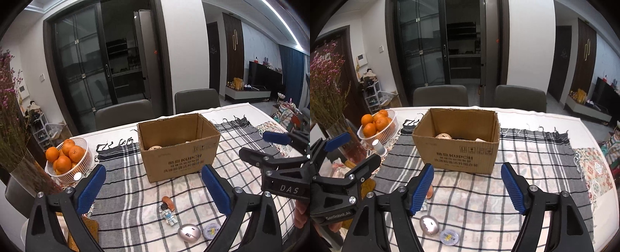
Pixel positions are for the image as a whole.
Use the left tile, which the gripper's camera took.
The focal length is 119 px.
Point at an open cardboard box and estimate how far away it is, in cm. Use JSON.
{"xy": [180, 155], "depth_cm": 30.9}
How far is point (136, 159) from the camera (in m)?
0.47
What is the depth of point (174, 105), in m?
1.60
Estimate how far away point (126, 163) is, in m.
0.46
